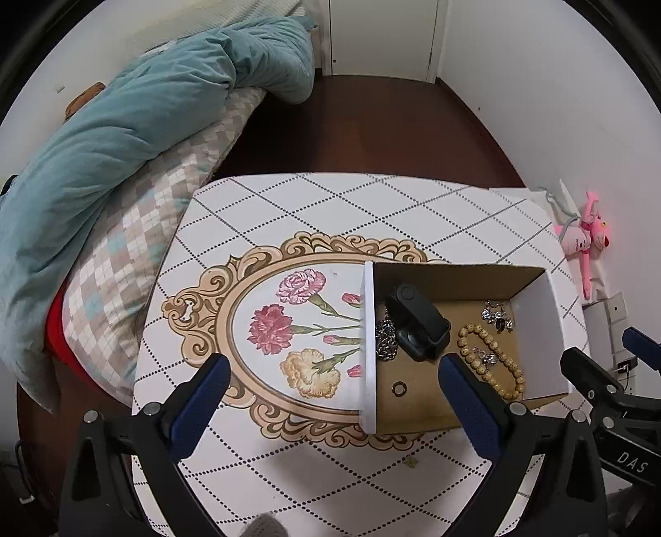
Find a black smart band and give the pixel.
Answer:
(419, 322)

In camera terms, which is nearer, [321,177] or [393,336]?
[393,336]

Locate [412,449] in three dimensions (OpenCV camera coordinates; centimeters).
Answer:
(7.0, 15.0, 18.2)

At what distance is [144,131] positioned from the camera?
25.1cm

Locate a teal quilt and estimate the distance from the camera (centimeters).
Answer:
[145,116], 23.8 centimeters

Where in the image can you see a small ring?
(400, 387)

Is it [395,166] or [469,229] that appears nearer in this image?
[469,229]

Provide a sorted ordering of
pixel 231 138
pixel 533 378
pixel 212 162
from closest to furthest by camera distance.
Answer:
pixel 533 378 < pixel 212 162 < pixel 231 138

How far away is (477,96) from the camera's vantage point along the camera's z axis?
1.06 meters

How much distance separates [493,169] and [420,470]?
1.36 metres

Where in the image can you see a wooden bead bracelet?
(492, 359)

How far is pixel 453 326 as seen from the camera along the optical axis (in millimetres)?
229

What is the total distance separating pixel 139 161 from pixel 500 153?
4.807ft

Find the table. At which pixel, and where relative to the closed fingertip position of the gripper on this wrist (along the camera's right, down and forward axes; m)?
(331,207), offset (-0.002, -0.125, 0.171)

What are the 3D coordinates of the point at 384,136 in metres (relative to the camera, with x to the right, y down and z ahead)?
(0.260, -0.734, 1.118)

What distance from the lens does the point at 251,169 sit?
3.327 feet

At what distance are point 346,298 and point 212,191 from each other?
254 mm

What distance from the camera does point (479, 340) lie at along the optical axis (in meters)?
0.22

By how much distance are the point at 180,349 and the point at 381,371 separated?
205 millimetres

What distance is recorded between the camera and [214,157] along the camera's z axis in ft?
1.32

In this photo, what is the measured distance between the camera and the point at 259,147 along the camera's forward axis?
1.09 metres

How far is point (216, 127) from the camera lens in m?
0.42

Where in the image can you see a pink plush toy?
[587, 236]
